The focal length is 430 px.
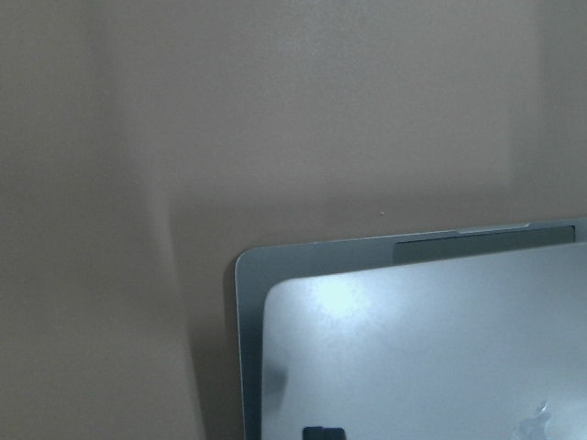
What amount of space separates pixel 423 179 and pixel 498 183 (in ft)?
0.18

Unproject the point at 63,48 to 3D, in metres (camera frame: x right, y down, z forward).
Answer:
(-0.095, -0.072, 0.175)

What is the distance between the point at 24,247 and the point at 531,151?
0.28m

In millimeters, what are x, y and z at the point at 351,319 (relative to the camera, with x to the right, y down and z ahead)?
(27, 46, 201)

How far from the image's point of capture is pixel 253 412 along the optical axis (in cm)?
20.4

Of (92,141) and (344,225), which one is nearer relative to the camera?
(92,141)

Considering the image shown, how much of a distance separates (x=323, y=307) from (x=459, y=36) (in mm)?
173

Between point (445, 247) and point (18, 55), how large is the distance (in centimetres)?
22.1

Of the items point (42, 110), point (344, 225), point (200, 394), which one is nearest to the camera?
point (42, 110)

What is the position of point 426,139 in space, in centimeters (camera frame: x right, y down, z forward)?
(7.5, -4.7, 24.0)

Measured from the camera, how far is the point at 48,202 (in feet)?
0.58

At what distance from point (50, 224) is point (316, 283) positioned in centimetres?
11.8

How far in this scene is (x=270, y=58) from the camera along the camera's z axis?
0.675 feet

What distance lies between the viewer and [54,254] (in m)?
0.18

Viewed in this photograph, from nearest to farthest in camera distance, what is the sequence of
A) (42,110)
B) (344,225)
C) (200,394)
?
(42,110) < (200,394) < (344,225)

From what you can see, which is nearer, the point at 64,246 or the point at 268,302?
the point at 64,246

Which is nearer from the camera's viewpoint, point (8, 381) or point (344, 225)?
point (8, 381)

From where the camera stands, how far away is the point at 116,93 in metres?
0.18

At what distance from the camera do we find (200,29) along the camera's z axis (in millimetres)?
194

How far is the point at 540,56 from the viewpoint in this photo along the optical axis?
0.27 m

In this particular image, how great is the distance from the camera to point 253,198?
0.21m

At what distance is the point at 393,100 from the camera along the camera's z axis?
23.1 centimetres

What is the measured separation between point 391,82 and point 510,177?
0.326ft
